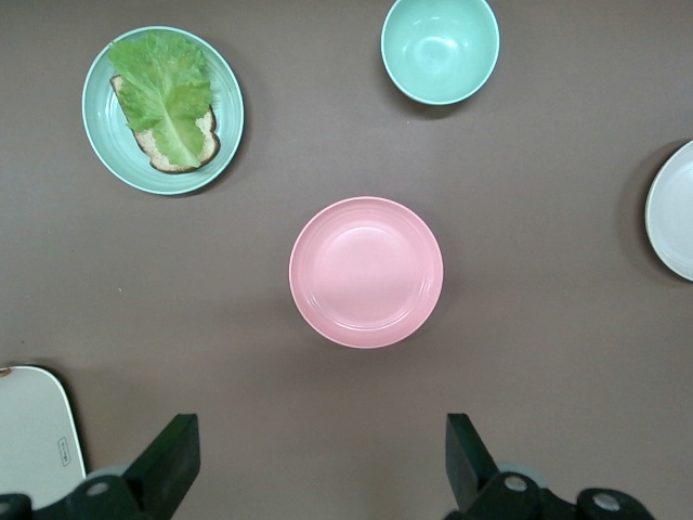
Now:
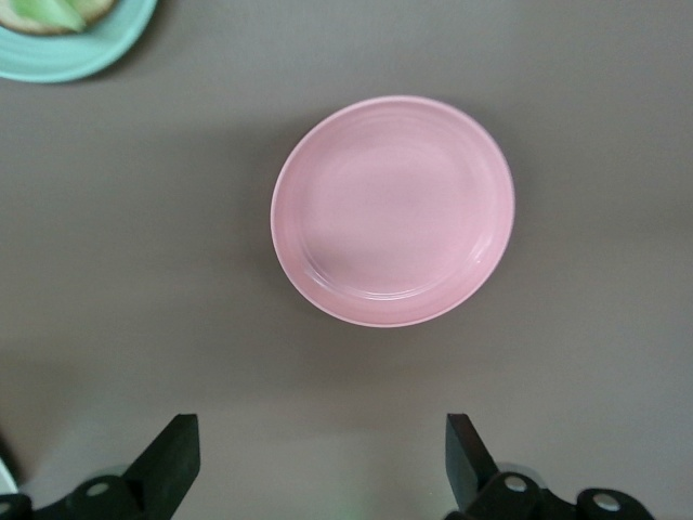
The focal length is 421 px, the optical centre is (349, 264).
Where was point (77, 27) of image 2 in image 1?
[197, 166]
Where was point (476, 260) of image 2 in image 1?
[425, 299]
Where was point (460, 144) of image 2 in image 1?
[405, 224]
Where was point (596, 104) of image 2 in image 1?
[488, 199]
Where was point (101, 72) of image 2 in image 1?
[199, 189]
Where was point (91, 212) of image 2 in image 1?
[180, 270]
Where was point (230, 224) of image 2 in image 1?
[264, 278]
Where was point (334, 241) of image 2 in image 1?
[330, 288]
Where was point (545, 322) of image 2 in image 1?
[486, 351]
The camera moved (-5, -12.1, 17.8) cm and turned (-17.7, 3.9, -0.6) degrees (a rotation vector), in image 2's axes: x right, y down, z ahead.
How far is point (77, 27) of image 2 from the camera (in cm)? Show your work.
In image 1: (197, 166)
Lens distortion: small
Corrected for the turn = (197, 166) rotated by (17.7, -3.9, 0.6) degrees = (142, 5)
Shift in x = 142 - 77 = 65 px
Pixels from centre = 142 - 349 = -207 px
Depth = (focal length · move right - pixels from centre · move ahead) / shift = (421 · (-5) - (-207) · 17.8) / 65 = (-2105 - (-3684.6)) / 65 = 1579.6 / 65 = 24.3 cm
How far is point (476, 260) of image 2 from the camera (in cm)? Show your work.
In image 1: (425, 299)
Lens distortion: small
Corrected for the turn = (425, 299) rotated by (17.7, -3.9, 0.6) degrees = (397, 168)
Shift in y = 168 - 260 = -92 px
Pixels from centre = 168 - 264 = -96 px
Depth = (focal length · move down - pixels from centre · move ahead) / shift = (421 · (-12.1) - (-96) · 17.8) / (-92) = (-5094.1 - (-1708.8)) / (-92) = -3385.3 / (-92) = 36.8 cm
